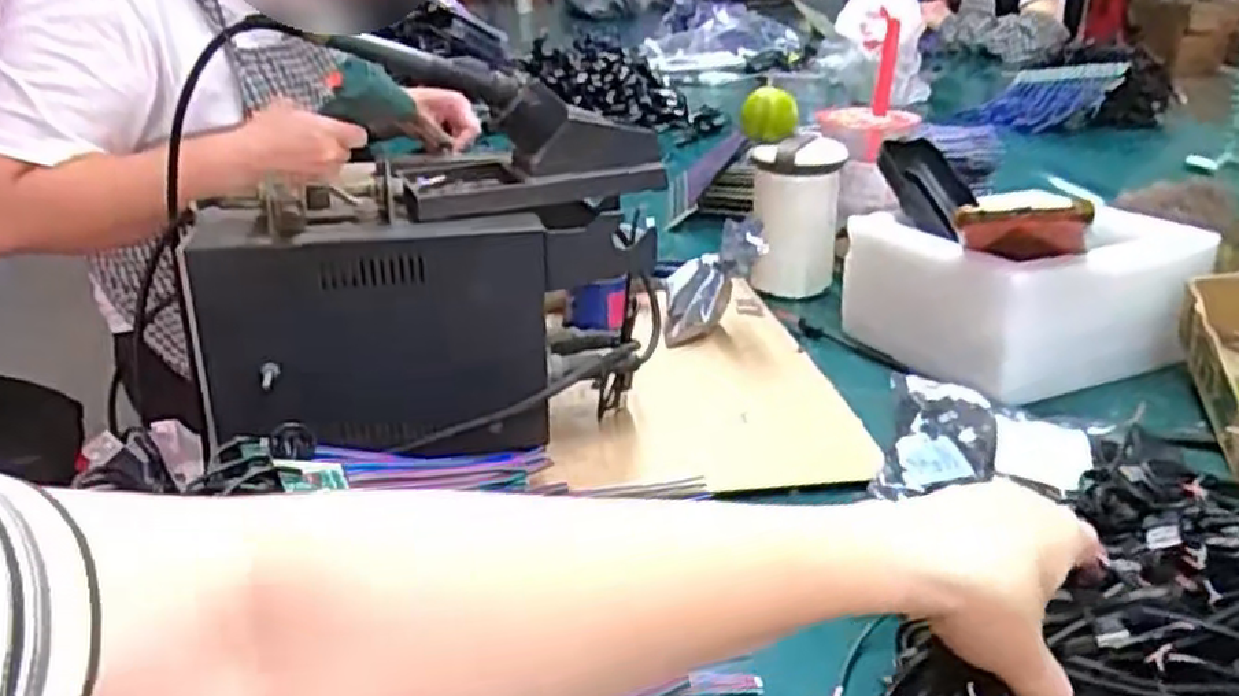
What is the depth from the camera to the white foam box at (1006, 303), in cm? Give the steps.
Opposite edges: (842, 284), (1213, 267)
True span across the line of sight: about 25.9 cm
Apparent span = sqrt((1213 - 842)^2 + (284 - 267)^2) = 371 px
Focal length: about 990 px
Depth = focal length * true span / apparent span = 990 * 25.9 / 371 = 69.1 cm
